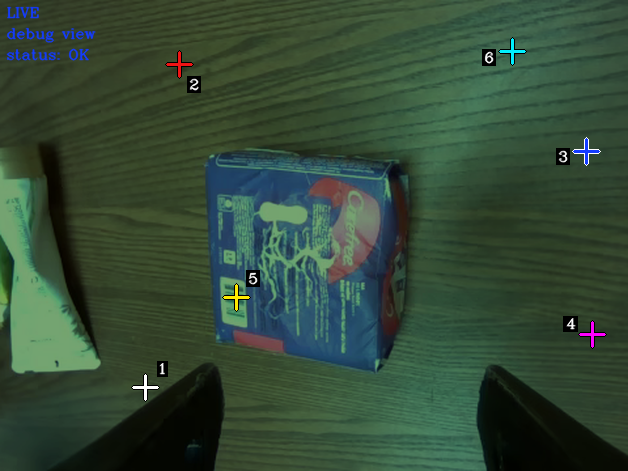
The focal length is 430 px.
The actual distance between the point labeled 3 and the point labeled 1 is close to 404 millimeters.
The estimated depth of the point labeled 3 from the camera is 231 millimeters.
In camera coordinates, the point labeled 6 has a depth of 235 millimeters.
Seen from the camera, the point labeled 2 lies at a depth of 320 millimeters.
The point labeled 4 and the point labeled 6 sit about 178 millimeters from each other.
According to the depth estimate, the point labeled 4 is 249 millimeters from the camera.
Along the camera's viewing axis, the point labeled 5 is 276 millimeters out.
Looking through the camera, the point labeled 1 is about 405 millimeters away.
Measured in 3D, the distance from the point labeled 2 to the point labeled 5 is 178 millimeters.
